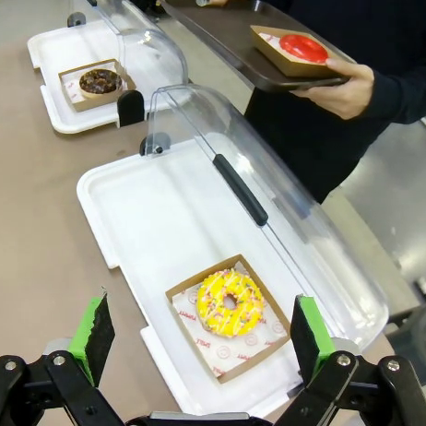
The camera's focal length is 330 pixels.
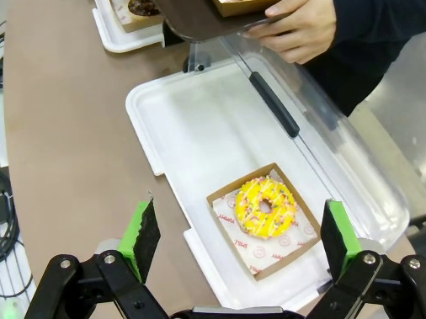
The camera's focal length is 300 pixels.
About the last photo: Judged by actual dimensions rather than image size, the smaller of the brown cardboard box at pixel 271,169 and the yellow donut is the yellow donut.
